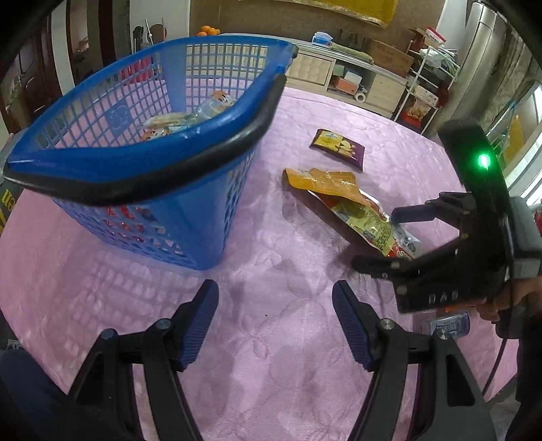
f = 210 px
Tell me if pixel (308, 103) is nearer to the camera than 26 centimetres.
A) Yes B) No
Answer: B)
Which is nearer to the camera, would you say: pixel (361, 82) or pixel (207, 93)?
A) pixel (207, 93) B) pixel (361, 82)
Answer: A)
How far do you reckon pixel (380, 180) is from pixel (308, 103)?
A) 20.3 centimetres B) 6.3 centimetres C) 11.3 centimetres D) 36.6 centimetres
Answer: A)
Distance from camera to pixel (344, 166) minus distance to pixel (333, 236): what is it?
A) 10.9 centimetres B) 20.5 centimetres C) 38.4 centimetres D) 5.8 centimetres
Answer: D)
